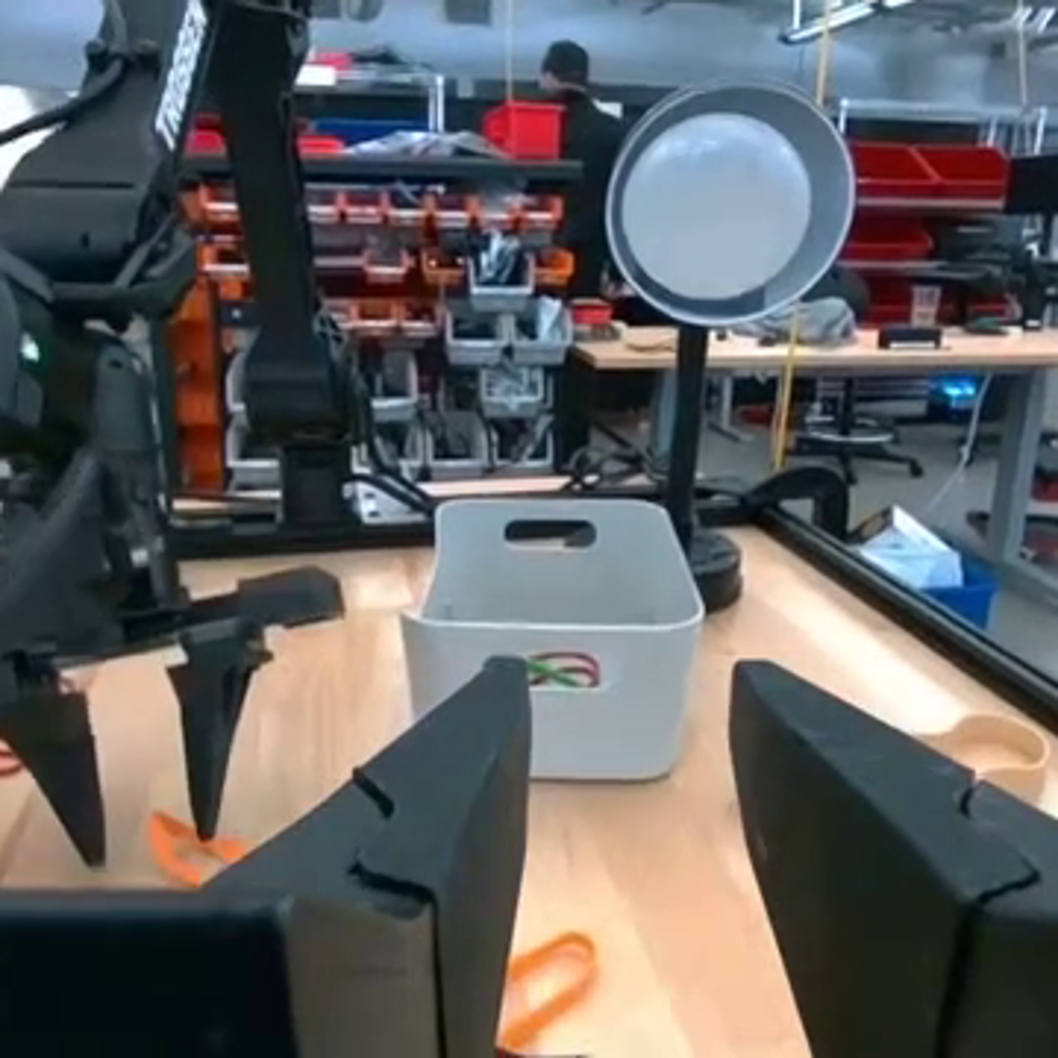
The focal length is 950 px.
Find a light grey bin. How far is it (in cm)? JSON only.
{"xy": [571, 601], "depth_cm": 59.9}
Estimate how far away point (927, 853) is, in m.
0.06
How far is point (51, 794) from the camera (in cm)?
37.1
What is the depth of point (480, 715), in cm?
8.9
